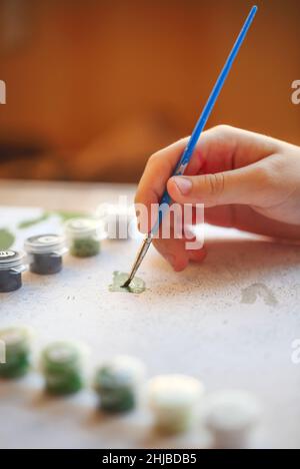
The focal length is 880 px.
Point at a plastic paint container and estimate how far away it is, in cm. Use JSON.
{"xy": [232, 418], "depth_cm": 37.5}
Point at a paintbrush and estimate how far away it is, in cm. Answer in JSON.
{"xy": [193, 142], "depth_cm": 50.6}
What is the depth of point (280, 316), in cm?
46.3
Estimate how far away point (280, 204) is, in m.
0.533
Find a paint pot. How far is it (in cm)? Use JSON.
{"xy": [174, 402], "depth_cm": 38.4}
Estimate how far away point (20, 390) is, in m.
0.407
